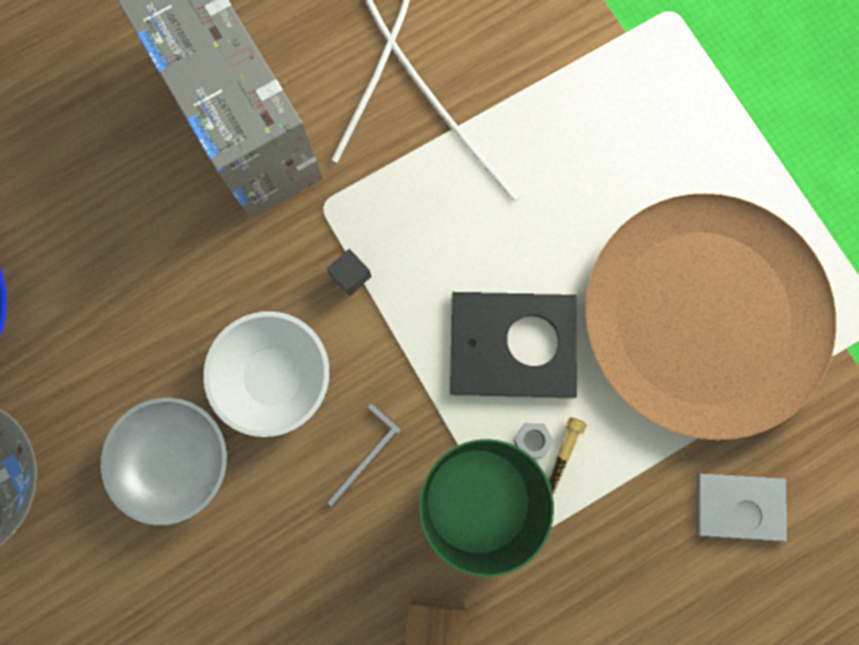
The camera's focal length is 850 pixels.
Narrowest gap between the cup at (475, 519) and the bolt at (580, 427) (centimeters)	0.7 centimeters
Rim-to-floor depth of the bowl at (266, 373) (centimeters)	2.4 centimeters
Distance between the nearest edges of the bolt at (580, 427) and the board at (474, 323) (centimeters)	1.5 centimeters
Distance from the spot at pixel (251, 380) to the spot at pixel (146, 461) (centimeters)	9.9 centimeters
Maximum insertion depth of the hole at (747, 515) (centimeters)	0.3 centimeters
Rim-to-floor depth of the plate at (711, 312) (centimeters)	1.7 centimeters
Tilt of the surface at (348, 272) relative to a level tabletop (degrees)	0°
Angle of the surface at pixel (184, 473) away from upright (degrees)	90°
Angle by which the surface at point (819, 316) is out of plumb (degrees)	57°
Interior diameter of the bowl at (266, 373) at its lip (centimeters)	8.7 centimeters
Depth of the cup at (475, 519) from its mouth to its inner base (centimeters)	10.1 centimeters
